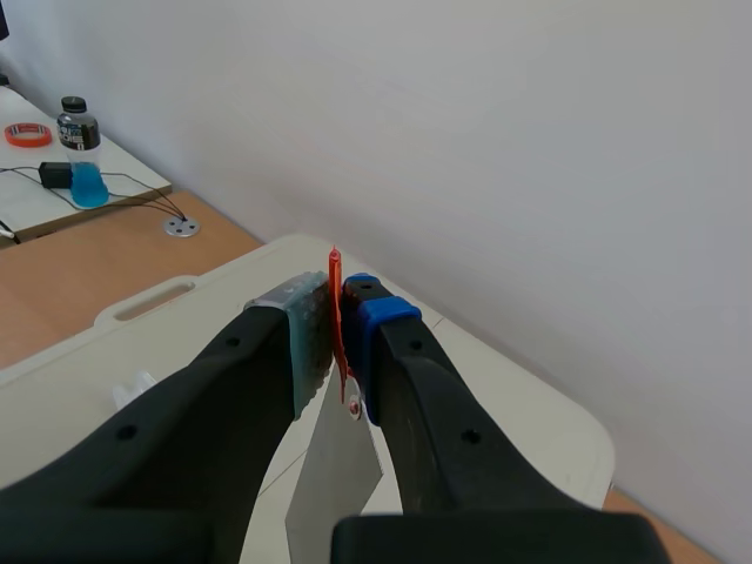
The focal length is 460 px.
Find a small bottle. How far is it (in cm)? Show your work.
Location: (76, 126)
Edge pixels: (72, 97), (92, 207)
Span in pixels = √((92 - 72)² + (207 - 97)²) = 112 px
Physical span ≈ 22.3 cm
Depth = focal length × physical span / span in pixels = 460 × 22.3 / 112 = 91.6 cm
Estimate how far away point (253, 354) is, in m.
0.086
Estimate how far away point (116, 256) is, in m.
0.898
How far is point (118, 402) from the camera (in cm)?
44.2
